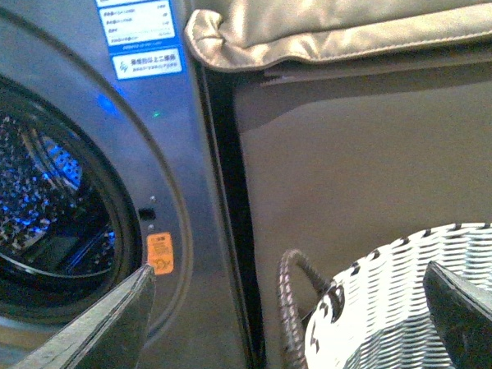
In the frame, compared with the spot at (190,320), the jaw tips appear higher.
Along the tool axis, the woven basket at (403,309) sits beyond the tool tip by 20 centimeters.
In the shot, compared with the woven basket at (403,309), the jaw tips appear higher.
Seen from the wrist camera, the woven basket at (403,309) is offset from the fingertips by 17 centimeters right.
